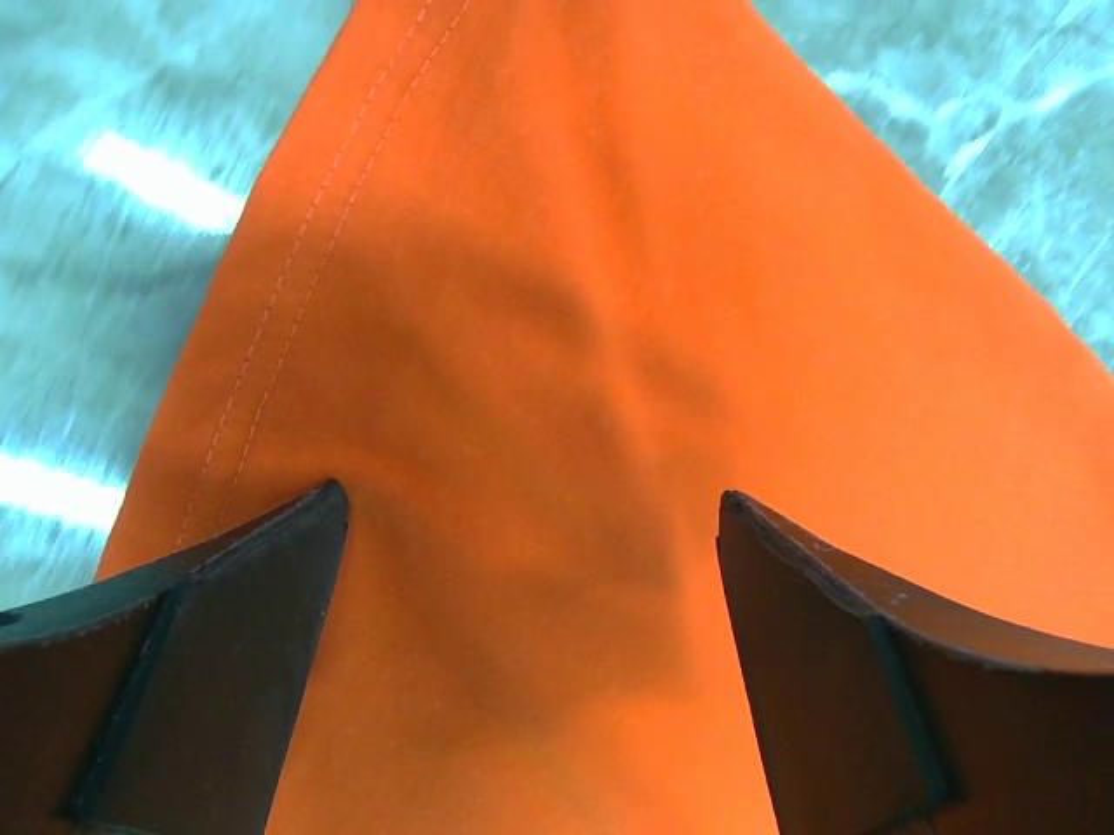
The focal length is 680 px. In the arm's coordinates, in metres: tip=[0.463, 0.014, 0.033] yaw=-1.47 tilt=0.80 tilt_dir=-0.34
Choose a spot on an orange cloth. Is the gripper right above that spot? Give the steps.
Orange cloth: pixel (575, 270)
Going straight down, the gripper lands at: (506, 487)
Gap right in the image ≈ 0.016 m
Gap up in the image ≈ 0.051 m
Image right, in the arm's axes = (cos(yaw), sin(yaw)) = (cos(-1.47), sin(-1.47)) = (0.101, -0.995)
Image up, in the arm's axes = (-sin(yaw), cos(yaw)) = (0.995, 0.101)
Move = gap right · image right + gap up · image up = 0.016 · (0.101, -0.995) + 0.051 · (0.995, 0.101) = (0.052, -0.011) m
Goal = tip + move = (0.463, 0.014) + (0.052, -0.011) = (0.515, 0.003) m
Length of the move = √(0.052² + (-0.011)²) = 0.053 m
Lined up (within 0.02 m)? 0.053 ≥ 0.02, so no
